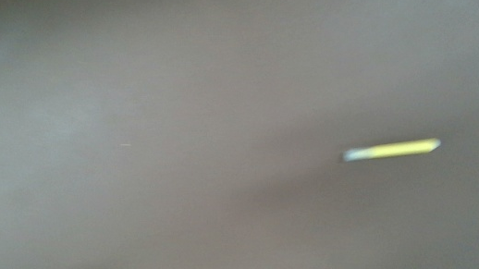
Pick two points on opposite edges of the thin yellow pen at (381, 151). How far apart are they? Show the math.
Real size: about 14.7 cm
Edge pixels: (342, 156), (440, 144)
Size in pixels = sqrt((440 - 342)^2 + (156 - 144)^2) = 99 px
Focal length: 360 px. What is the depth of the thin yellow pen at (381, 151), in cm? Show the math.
Depth = focal length * real size / size in pixels = 360 * 14.7 / 99 = 53.5 cm
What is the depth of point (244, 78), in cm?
51.7
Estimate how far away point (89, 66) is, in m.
0.51
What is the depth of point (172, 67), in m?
0.51
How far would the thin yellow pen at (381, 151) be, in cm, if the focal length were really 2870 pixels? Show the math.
Depth = focal length * real size / size in pixels = 2870 * 14.7 / 99 = 426.2 cm
